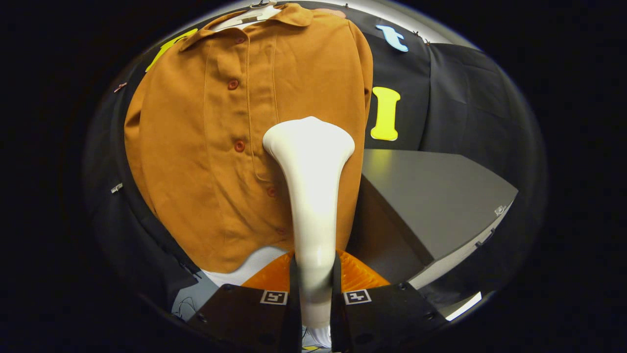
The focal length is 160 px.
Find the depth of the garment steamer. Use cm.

11.9 cm

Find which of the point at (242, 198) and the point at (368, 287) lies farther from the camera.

the point at (242, 198)

